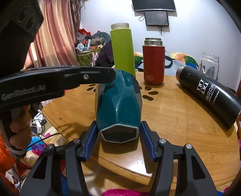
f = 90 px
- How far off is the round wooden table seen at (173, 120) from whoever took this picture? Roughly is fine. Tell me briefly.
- The range from the camera to the round wooden table seen at (173, 120) is 13 centimeters.
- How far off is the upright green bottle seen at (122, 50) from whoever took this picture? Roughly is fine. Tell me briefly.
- The range from the camera to the upright green bottle seen at (122, 50) is 23 centimeters.
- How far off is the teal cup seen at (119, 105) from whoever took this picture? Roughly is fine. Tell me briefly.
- The range from the camera to the teal cup seen at (119, 105) is 9 centimeters.
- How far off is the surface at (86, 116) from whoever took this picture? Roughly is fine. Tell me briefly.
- The range from the camera to the surface at (86, 116) is 17 centimeters.
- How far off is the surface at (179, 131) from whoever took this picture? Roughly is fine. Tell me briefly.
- The range from the camera to the surface at (179, 131) is 11 centimeters.
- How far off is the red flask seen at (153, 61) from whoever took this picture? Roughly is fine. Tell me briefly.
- The range from the camera to the red flask seen at (153, 61) is 21 centimeters.
